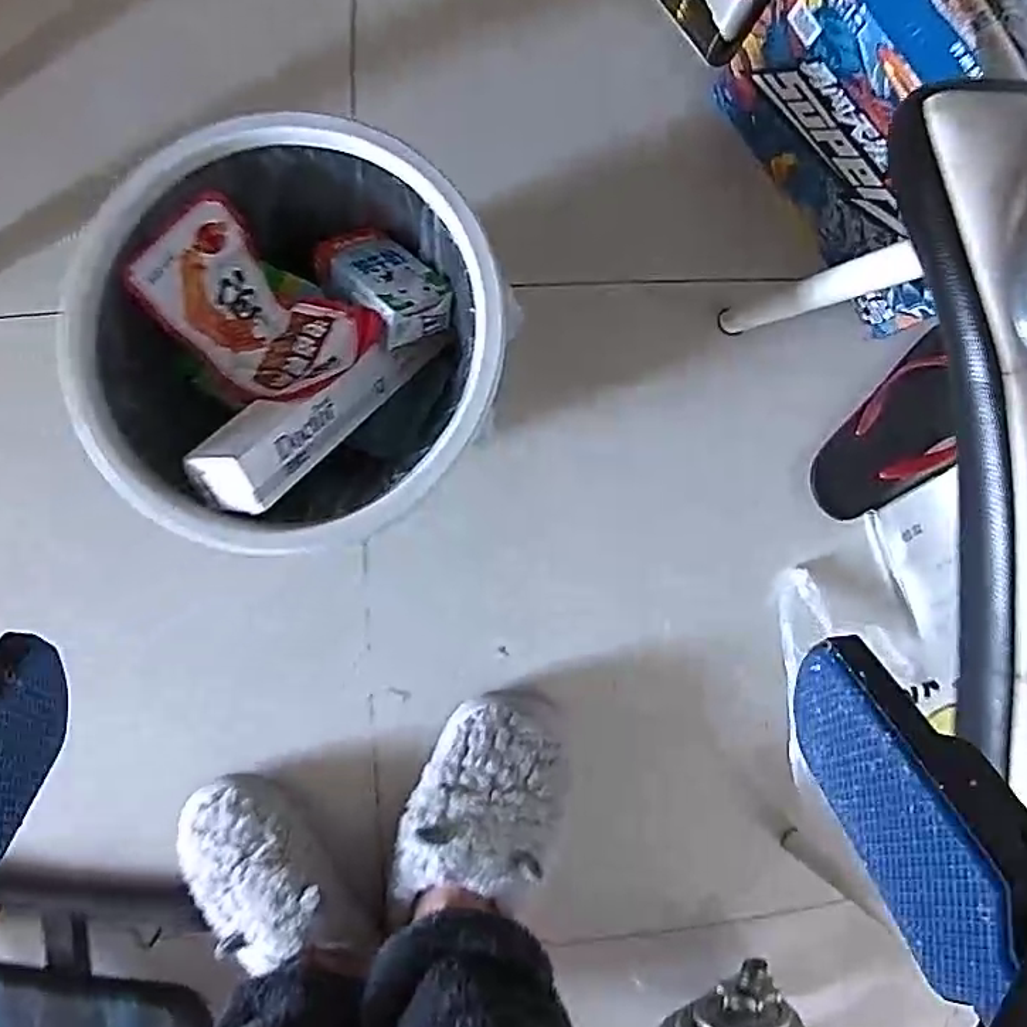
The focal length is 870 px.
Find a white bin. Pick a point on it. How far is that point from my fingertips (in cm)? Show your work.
Where the fingertips would meet: at (439, 632), depth ≈ 12.9 cm
White bin: at (281, 523), depth ≈ 47.2 cm
Forward = object depth - fingertip depth = 47.2 - 12.9 = 34.3 cm
Right of the fingertips ≈ -8.4 cm
Down from the fingertips ≈ 3.6 cm
Distance = sqrt(forward^2 + right^2 + down^2) = sqrt(34.3^2 + (-8.4)^2 + 3.6^2) = 35.5 cm
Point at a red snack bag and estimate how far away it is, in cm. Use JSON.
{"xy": [242, 315], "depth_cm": 48.8}
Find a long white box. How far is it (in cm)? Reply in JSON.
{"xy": [306, 429], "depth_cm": 47.7}
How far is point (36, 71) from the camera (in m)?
0.79
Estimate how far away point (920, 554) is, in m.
0.67
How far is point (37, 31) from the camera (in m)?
0.79
